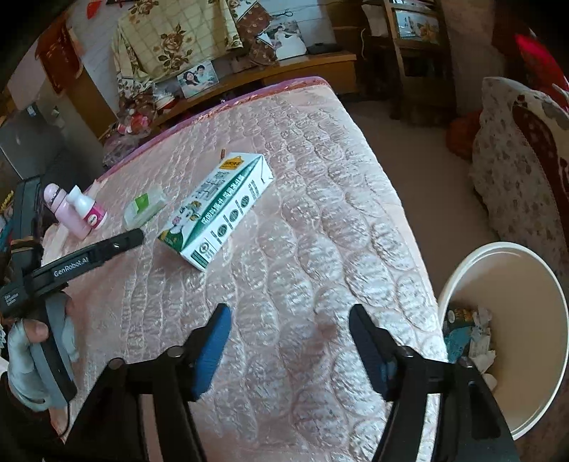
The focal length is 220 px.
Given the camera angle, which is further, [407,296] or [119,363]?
[407,296]

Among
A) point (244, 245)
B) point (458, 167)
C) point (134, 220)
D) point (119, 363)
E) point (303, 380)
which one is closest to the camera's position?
point (119, 363)

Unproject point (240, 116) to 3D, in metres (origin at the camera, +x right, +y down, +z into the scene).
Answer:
(-0.095, -0.281, 0.385)

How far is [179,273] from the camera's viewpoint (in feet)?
0.640

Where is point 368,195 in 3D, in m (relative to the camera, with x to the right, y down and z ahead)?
(0.072, -0.050, 0.181)

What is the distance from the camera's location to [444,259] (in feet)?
1.812

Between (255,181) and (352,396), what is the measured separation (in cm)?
19.3

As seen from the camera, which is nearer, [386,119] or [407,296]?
[407,296]

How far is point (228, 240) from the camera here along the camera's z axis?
198mm

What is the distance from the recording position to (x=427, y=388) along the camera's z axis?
0.050 meters

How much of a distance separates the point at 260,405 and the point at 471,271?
0.280 m

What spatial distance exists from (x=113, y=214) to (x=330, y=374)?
461mm

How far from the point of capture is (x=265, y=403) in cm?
11.6

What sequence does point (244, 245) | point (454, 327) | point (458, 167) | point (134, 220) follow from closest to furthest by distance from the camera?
1. point (244, 245)
2. point (134, 220)
3. point (454, 327)
4. point (458, 167)

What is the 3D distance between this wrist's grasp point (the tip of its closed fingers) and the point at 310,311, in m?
0.020

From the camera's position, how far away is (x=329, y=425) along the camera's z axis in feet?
0.323

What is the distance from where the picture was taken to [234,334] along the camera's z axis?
148mm

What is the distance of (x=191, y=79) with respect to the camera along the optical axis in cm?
98.9

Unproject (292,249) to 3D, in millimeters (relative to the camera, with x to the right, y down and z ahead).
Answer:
(4, -2, 173)

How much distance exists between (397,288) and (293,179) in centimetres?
14.8

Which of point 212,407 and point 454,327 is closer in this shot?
point 212,407

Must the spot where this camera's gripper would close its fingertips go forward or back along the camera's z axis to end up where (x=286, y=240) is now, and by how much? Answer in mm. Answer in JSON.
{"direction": "forward", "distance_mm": 51}

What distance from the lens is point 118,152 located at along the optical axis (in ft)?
3.456

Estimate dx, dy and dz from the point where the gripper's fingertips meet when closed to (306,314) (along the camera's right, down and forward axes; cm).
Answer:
(1.2, 0.5, 1.3)

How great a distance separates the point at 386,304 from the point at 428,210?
70.7 centimetres

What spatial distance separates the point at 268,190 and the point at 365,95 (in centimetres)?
146.7

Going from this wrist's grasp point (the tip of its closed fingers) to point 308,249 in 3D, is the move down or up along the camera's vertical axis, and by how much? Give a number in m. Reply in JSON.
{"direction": "up", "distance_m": 0.038}
